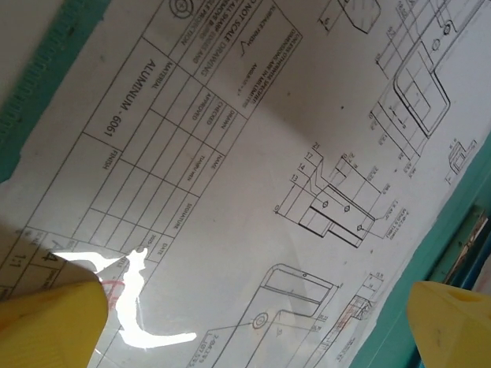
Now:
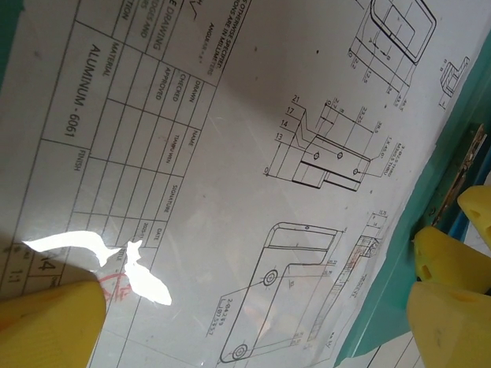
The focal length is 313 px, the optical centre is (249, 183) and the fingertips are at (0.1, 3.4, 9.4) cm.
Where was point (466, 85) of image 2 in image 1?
[472, 166]
